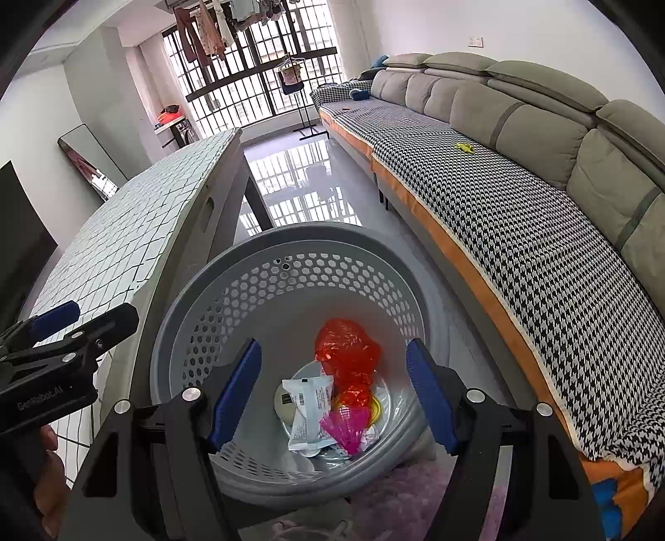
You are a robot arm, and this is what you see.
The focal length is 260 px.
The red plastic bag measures 77 millimetres across.
